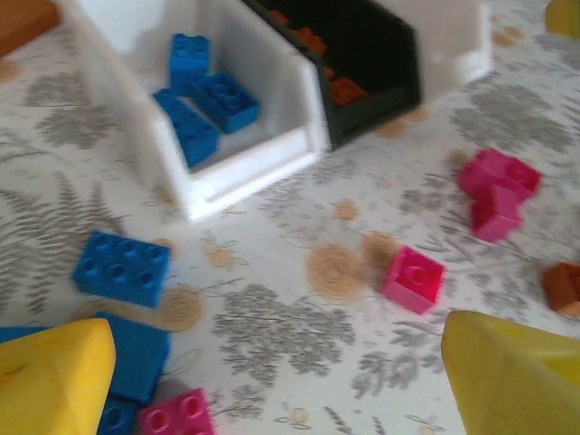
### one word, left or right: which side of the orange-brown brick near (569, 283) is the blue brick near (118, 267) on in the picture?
left

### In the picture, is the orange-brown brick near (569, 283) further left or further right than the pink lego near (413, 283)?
right

